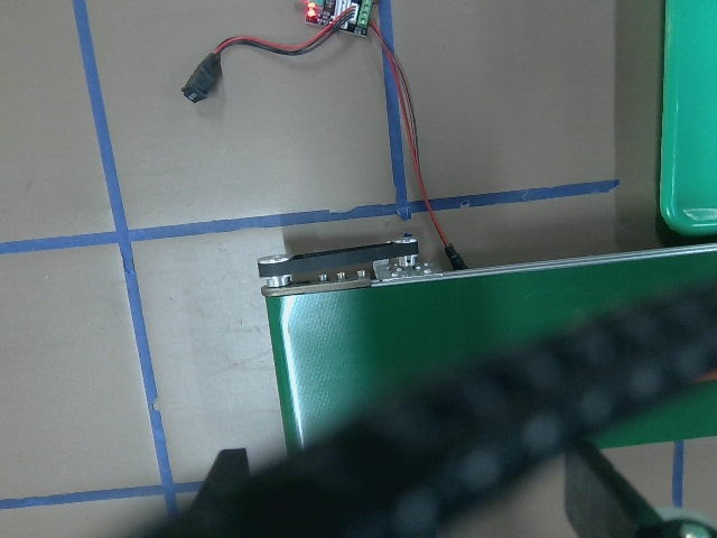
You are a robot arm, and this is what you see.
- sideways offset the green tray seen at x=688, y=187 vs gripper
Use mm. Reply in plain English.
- Roughly 260 millimeters to the right for the green tray seen at x=688, y=187.
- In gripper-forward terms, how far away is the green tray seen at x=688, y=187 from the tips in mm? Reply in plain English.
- Looks like 290 millimeters.
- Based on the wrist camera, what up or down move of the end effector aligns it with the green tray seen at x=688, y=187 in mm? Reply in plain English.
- About 96 millimeters up.
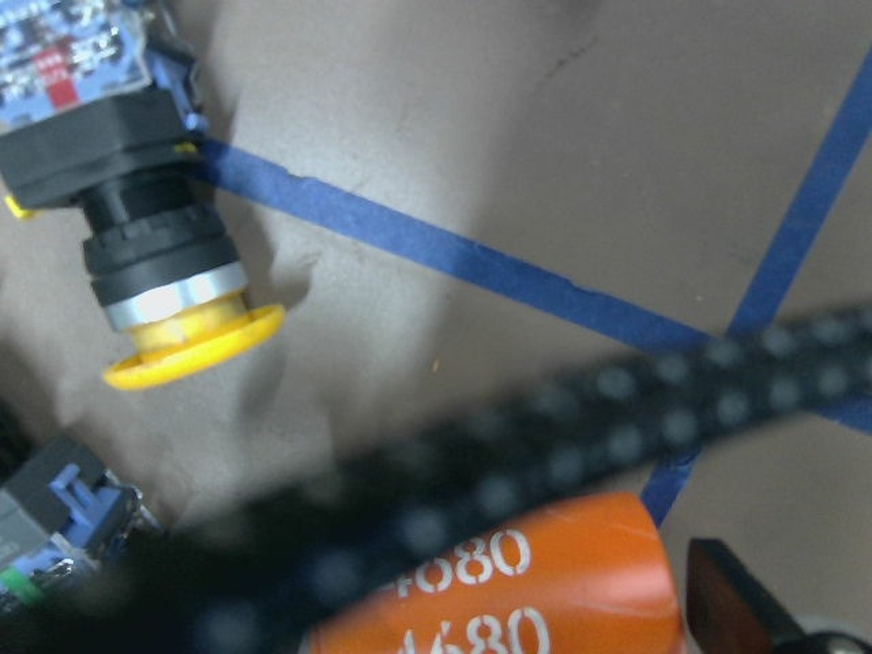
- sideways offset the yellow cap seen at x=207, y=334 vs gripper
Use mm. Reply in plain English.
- Roughly 58 millimeters to the left for the yellow cap seen at x=207, y=334.
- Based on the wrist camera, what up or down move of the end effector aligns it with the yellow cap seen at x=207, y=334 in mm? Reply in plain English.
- About 60 millimeters up.
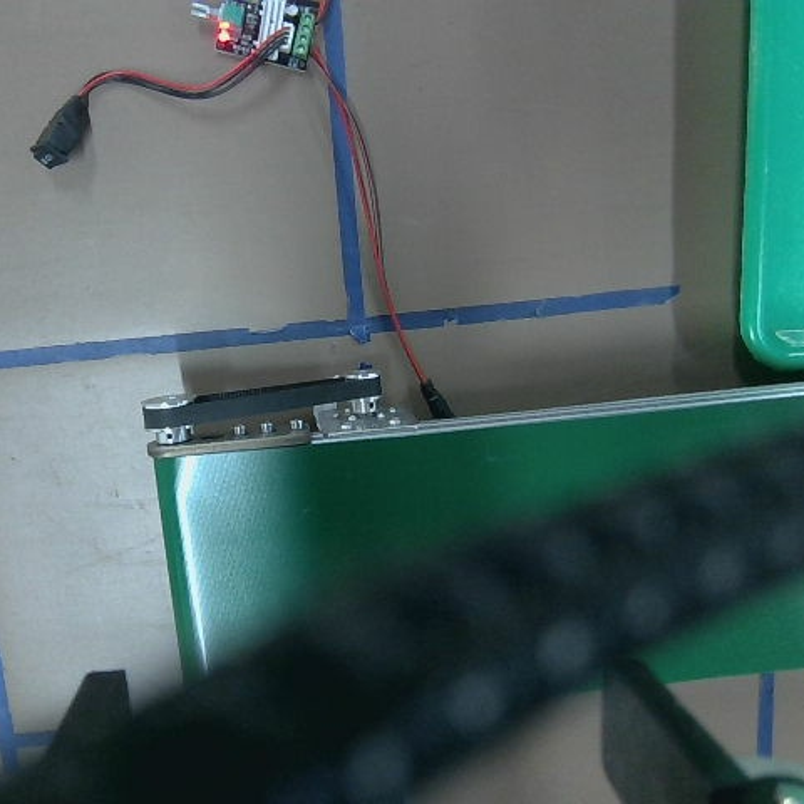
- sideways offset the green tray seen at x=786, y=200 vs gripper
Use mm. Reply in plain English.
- Roughly 258 millimeters to the right for the green tray seen at x=786, y=200.
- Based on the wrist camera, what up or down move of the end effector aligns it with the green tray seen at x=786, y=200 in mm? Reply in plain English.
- About 140 millimeters up.
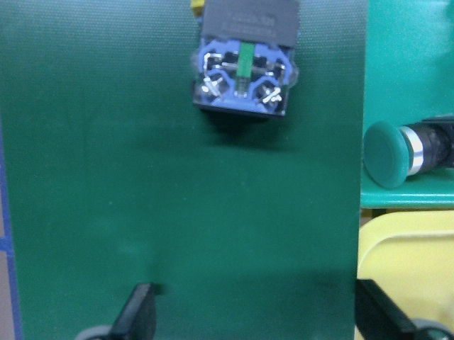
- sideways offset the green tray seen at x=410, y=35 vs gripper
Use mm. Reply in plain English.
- Roughly 102 millimeters to the right for the green tray seen at x=410, y=35.
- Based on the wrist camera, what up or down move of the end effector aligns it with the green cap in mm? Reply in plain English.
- About 63 millimeters up.
